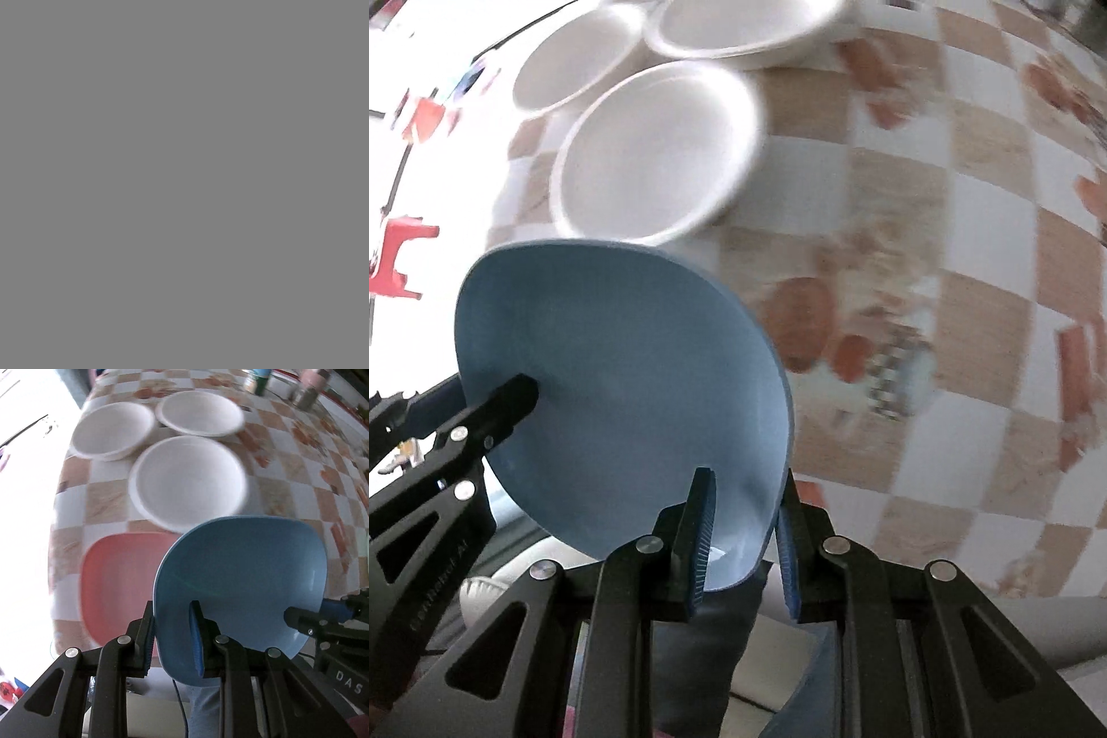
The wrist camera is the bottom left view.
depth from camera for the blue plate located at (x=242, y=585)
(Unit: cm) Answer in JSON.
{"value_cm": 14.0}
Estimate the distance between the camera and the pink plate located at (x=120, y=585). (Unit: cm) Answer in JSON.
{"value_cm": 20.1}
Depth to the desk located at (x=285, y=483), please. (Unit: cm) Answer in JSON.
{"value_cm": 24.7}
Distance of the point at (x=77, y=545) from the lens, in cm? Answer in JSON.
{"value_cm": 20.3}
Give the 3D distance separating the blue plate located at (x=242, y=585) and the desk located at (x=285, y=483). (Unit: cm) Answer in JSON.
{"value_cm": 22.2}
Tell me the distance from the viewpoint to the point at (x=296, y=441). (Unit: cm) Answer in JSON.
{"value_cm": 26.5}
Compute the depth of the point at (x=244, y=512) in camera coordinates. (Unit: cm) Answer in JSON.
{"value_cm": 23.7}
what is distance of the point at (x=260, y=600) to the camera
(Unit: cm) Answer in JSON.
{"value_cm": 14.5}
